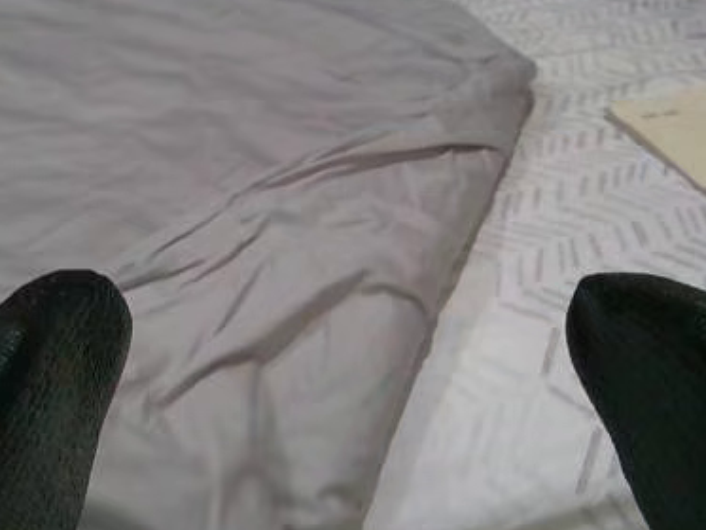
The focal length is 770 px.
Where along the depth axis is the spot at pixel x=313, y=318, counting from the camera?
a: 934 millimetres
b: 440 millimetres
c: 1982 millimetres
b: 440 millimetres
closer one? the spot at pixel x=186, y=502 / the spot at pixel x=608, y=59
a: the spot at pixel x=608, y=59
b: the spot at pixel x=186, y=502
b: the spot at pixel x=186, y=502
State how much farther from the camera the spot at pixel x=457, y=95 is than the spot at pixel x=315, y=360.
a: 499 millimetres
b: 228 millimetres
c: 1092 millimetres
b: 228 millimetres
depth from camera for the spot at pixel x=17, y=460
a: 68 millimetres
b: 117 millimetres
a: 68 millimetres
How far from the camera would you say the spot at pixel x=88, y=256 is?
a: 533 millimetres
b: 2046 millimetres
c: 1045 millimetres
a: 533 millimetres
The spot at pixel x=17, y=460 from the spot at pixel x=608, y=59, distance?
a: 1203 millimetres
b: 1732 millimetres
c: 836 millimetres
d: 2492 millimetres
c: 836 millimetres
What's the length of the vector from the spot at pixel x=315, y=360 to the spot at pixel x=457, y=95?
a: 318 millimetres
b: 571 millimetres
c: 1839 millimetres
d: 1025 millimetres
a: 318 millimetres
